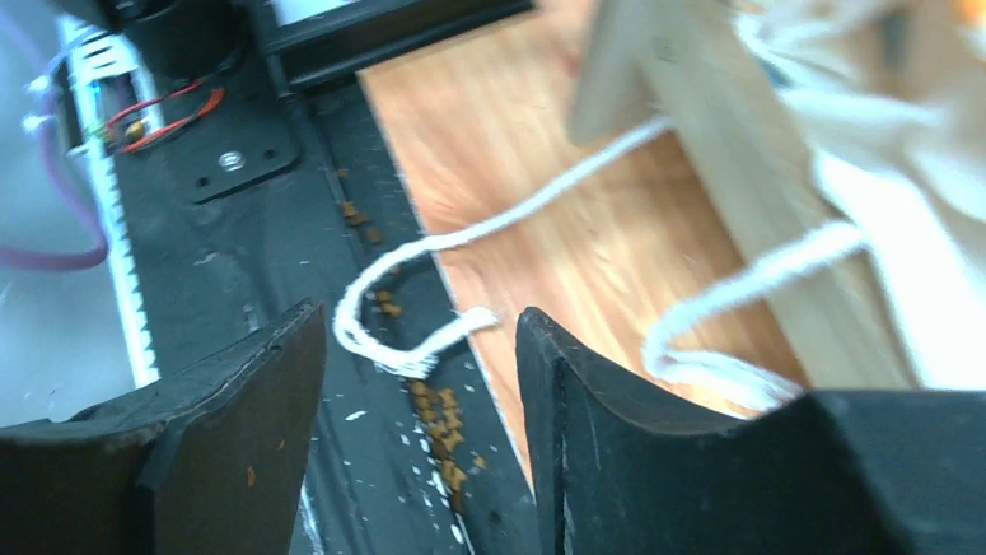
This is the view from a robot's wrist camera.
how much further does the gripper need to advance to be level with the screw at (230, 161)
5.9 inches
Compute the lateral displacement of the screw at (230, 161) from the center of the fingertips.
left by 4.4 inches
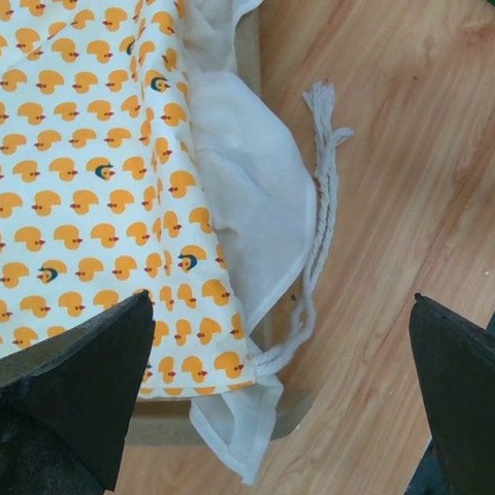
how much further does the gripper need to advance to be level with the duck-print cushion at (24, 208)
4.3 inches
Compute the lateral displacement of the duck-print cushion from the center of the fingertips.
left by 6.3 inches
